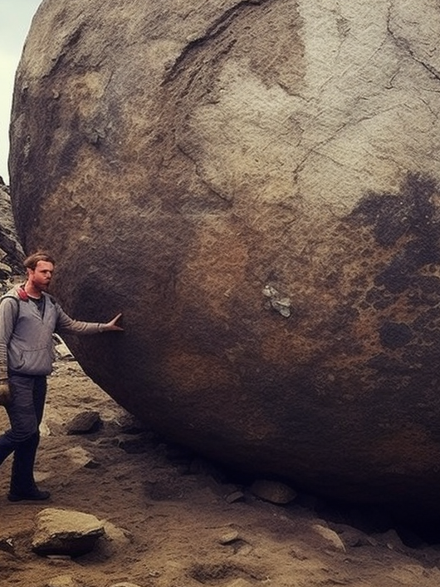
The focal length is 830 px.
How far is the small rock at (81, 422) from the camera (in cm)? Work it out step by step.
Edges: (65, 429), (101, 417)
Real size ≈ 20.4 cm
Apparent size = √((101 − 65)² + (429 − 417)²) = 38 px
Depth = focal length × real size ÷ apparent size = 830 × 20.4 ÷ 38 = 445.6 cm
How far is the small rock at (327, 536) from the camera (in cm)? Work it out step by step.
Edges: (313, 524), (346, 552)
Real size ≈ 17.3 cm
Apparent size = √((346 − 313)² + (552 − 524)²) = 43 px
Depth = focal length × real size ÷ apparent size = 830 × 17.3 ÷ 43 = 333.9 cm
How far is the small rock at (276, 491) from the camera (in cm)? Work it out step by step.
Edges: (251, 484), (295, 499)
Real size ≈ 20.4 cm
Apparent size = √((295 − 251)² + (499 − 484)²) = 46 px
Depth = focal length × real size ÷ apparent size = 830 × 20.4 ÷ 46 = 368.1 cm
